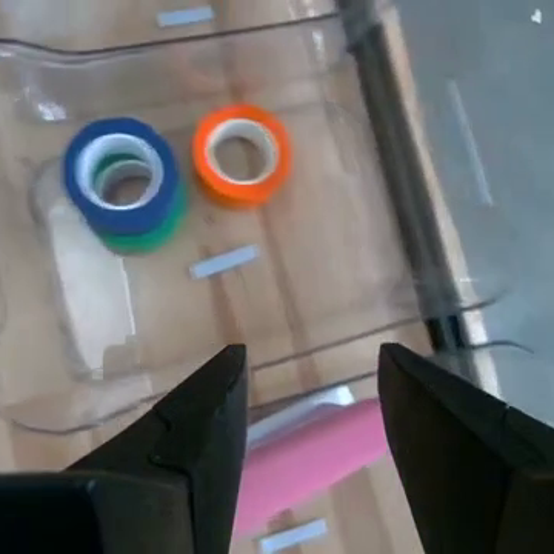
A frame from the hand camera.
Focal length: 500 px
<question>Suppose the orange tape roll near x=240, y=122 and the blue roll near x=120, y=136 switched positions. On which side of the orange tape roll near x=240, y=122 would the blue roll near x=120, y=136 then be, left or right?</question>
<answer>right</answer>
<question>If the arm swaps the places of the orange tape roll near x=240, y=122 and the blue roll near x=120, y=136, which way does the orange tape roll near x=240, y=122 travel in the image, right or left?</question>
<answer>left</answer>
